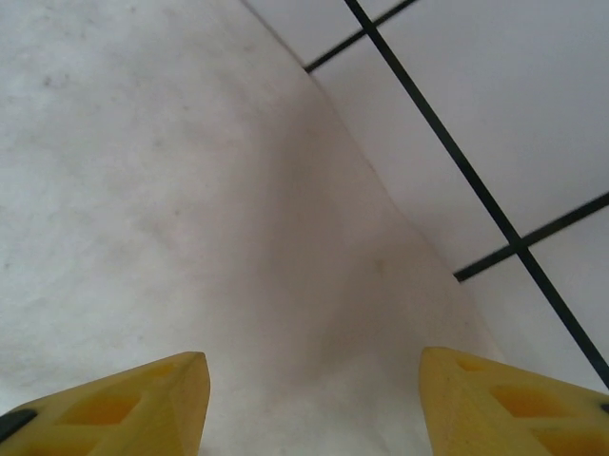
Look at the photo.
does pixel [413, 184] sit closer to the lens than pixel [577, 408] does no
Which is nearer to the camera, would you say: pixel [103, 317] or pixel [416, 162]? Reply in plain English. Of pixel [103, 317] and pixel [416, 162], the shallower in depth is pixel [416, 162].
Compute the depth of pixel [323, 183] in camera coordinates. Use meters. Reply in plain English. Looking through the camera, pixel [323, 183] is about 0.147 meters away.
